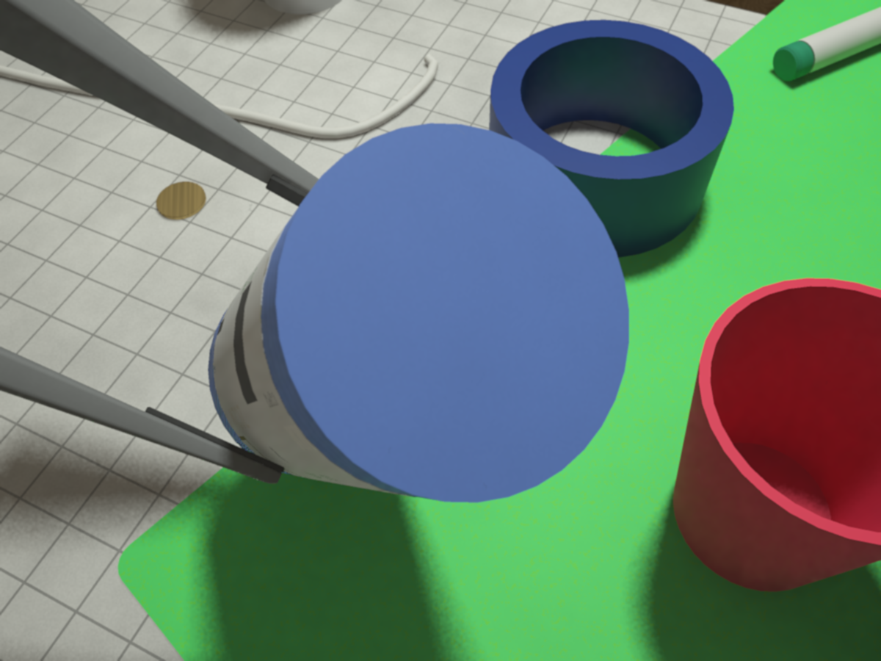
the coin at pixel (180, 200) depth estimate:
14.1 in
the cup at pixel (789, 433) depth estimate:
10.7 in
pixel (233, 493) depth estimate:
11.0 in
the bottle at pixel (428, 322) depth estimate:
5.1 in
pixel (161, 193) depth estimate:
14.2 in
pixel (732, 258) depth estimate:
13.2 in
